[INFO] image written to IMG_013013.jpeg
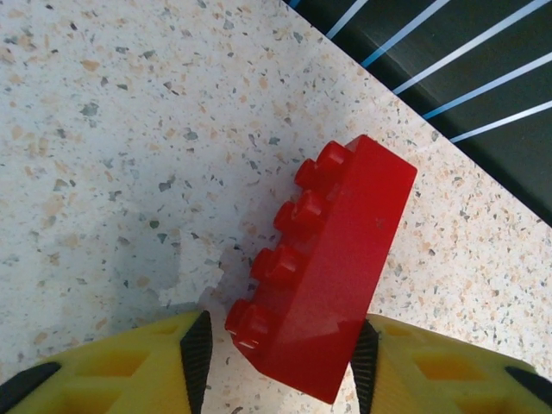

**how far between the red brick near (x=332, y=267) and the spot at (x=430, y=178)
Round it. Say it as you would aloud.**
Eight centimetres.

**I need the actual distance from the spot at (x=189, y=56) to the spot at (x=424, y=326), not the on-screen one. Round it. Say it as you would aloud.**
Thirteen centimetres.

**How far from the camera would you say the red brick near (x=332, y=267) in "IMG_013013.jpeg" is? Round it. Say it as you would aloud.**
Eight centimetres.

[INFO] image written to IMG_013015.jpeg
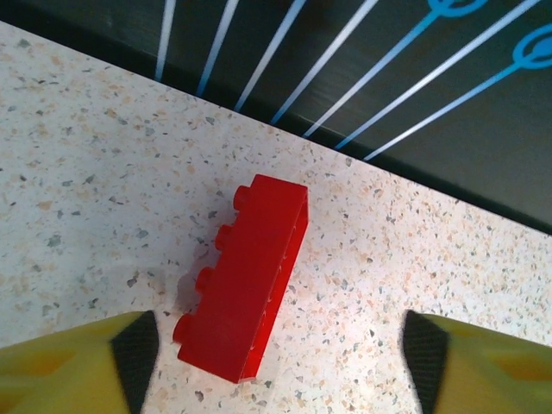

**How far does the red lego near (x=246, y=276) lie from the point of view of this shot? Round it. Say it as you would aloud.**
Ten centimetres.

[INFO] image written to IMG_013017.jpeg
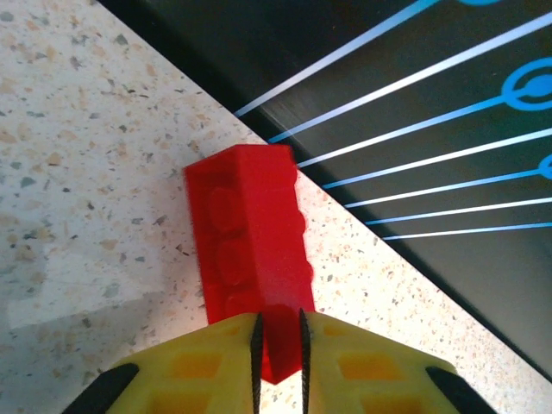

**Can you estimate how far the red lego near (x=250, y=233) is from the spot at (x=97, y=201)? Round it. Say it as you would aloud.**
Four centimetres.

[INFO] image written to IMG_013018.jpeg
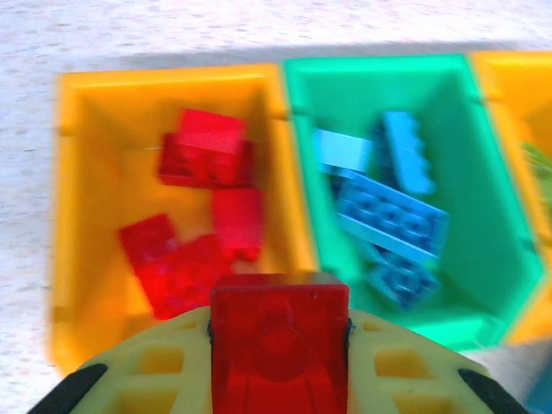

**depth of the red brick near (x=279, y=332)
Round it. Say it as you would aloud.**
Seven centimetres.

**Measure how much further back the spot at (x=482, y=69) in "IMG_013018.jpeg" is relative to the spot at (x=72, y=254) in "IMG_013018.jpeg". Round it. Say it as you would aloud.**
Five centimetres.

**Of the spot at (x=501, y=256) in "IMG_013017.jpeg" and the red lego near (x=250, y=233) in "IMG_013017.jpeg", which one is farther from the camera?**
The spot at (x=501, y=256) in "IMG_013017.jpeg".

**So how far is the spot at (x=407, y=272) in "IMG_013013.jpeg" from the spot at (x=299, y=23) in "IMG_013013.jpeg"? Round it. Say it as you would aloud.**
Ten centimetres.

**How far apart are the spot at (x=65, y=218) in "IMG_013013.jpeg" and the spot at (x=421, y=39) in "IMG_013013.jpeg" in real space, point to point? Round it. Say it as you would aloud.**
Thirteen centimetres.

